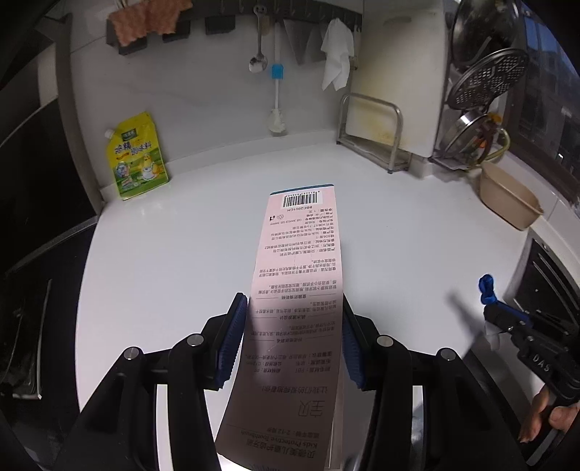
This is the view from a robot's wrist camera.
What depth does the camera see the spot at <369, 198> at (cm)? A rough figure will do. 39
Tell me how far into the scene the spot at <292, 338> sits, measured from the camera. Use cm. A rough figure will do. 11
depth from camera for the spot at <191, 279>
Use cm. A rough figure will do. 25
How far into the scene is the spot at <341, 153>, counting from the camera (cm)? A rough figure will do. 55
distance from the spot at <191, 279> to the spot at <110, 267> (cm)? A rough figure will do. 16
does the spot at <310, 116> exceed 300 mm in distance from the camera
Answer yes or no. yes
